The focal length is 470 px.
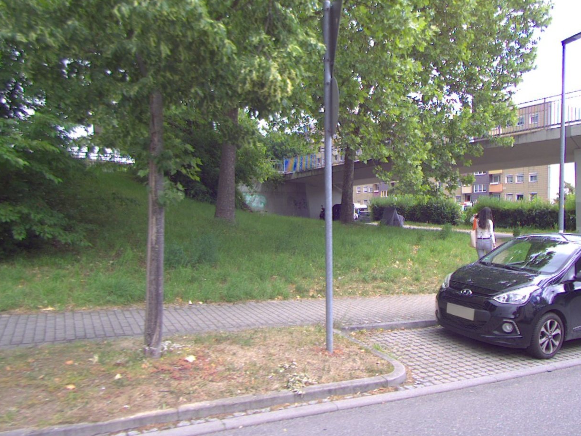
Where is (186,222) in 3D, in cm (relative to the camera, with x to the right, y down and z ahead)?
(-287, 12, 1326)

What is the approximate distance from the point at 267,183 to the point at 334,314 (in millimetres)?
27273

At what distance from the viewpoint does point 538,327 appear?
5500mm

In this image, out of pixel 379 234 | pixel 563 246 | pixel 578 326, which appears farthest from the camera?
pixel 379 234

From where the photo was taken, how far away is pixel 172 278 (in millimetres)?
8264

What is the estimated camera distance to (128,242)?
10806 mm

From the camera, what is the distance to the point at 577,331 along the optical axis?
5828 mm

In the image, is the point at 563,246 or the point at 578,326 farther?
the point at 563,246

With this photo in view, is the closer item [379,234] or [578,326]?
[578,326]

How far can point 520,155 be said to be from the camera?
19733 mm

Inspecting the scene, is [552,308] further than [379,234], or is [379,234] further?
[379,234]

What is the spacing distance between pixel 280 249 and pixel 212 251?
5.68 feet

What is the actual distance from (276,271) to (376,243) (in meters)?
3.61

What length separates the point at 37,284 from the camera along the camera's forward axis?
7359 mm

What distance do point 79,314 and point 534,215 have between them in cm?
2537

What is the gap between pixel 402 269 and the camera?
10.6m

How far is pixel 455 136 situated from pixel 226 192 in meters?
7.87

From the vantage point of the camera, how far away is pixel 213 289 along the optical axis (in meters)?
7.86

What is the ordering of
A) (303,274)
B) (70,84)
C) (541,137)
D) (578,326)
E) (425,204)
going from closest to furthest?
1. (70,84)
2. (578,326)
3. (303,274)
4. (541,137)
5. (425,204)

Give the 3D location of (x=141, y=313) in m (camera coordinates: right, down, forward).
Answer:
(-2.00, 1.24, 6.45)

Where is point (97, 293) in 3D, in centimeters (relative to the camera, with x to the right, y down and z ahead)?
(-293, 111, 733)

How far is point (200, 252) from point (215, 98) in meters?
6.02

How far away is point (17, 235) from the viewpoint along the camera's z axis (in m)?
9.71
